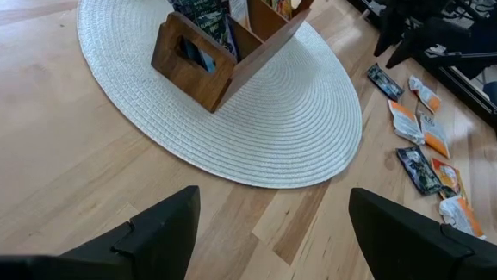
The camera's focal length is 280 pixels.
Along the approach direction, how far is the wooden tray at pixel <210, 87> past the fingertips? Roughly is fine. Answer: 0.17 meters
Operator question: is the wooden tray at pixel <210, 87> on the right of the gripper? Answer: no
